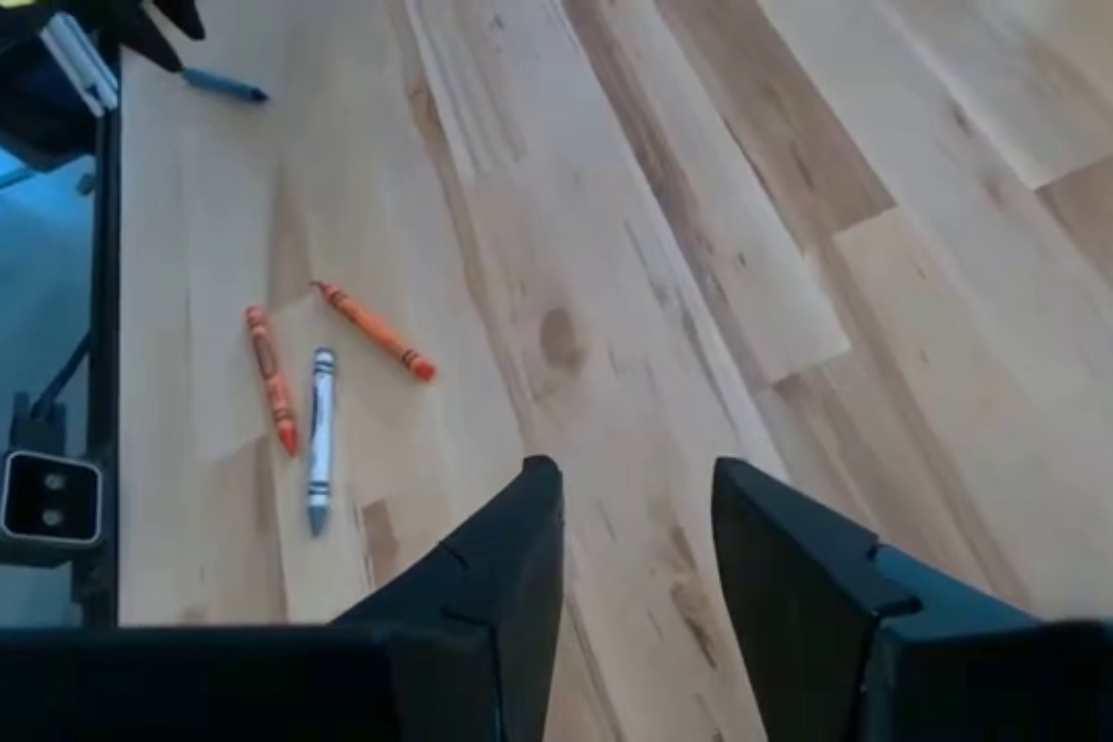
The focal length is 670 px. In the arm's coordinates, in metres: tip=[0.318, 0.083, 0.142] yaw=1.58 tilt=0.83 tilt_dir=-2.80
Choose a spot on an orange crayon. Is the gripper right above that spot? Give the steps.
Orange crayon: pixel (380, 332)
Going straight down, the gripper lands at: (757, 584)
Gap right in the picture ~ -0.166 m
Gap up in the picture ~ 0.122 m
Picture right, in the arm's axes = (cos(yaw), sin(yaw)) = (cos(1.58), sin(1.58)) = (-0.009, 1.000)
Picture up, in the arm's axes = (-sin(yaw), cos(yaw)) = (-1.000, -0.009)
Move = gap right * picture right + gap up * picture up = -0.166 * (-0.009, 1.000) + 0.122 * (-1.000, -0.009) = (-0.121, -0.167) m
Goal = tip + move = (0.318, 0.083) + (-0.121, -0.167) = (0.197, -0.084) m
Length of the move = sqrt((-0.121)**2 + (-0.167)**2) = 0.206 m
Lined up (within 0.02 m)? 0.206 >= 0.02, so no
